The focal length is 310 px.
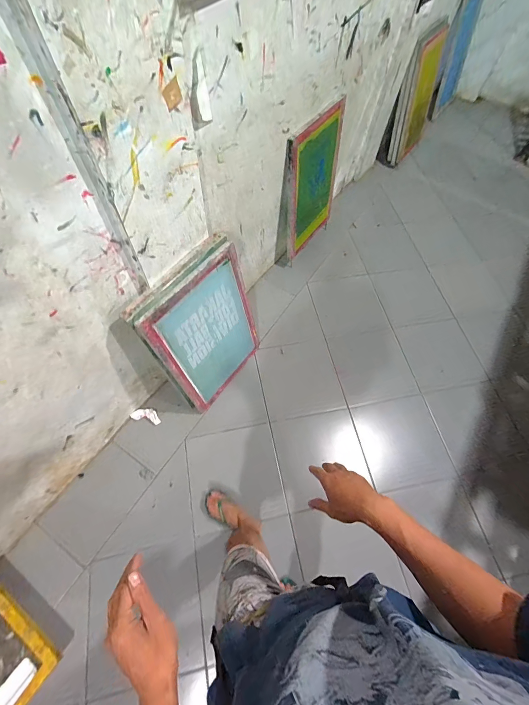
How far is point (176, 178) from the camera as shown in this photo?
860 millimetres

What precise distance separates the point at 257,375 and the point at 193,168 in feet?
3.25

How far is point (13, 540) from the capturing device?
1.19 meters

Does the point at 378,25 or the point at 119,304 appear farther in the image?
the point at 378,25

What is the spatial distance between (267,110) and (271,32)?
0.638ft

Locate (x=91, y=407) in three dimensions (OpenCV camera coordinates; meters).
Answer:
(-0.661, 0.211, 1.188)

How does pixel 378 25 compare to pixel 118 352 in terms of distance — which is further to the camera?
pixel 378 25

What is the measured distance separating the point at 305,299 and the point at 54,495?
4.894 ft

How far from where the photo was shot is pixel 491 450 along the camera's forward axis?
1515 millimetres

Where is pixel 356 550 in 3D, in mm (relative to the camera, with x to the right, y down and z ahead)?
(371, 794, 1248)

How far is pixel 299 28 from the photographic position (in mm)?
968

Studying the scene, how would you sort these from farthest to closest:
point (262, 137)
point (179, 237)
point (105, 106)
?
point (262, 137) → point (179, 237) → point (105, 106)

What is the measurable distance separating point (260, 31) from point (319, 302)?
1426 millimetres

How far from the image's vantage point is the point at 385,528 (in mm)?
454

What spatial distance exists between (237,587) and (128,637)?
29.9 cm

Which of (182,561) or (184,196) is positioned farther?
(182,561)

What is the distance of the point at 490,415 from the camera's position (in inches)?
60.37

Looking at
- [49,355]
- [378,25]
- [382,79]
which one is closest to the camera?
[49,355]

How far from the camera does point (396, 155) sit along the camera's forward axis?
226.3cm

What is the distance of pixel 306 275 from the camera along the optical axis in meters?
2.04

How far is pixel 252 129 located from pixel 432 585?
1.28 metres

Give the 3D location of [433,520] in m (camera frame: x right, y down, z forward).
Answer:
(0.834, 0.828, 1.531)

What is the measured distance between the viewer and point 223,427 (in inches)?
57.71
